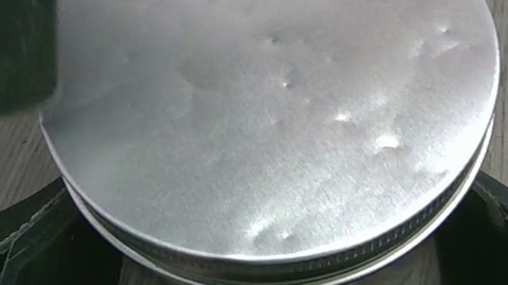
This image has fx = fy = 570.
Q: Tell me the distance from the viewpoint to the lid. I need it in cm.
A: 9.2
